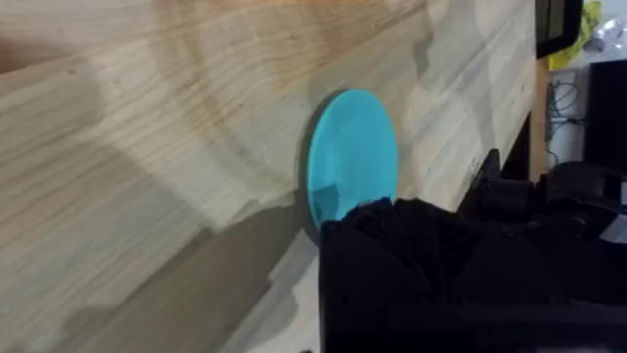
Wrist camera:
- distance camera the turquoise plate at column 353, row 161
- 25.4 centimetres
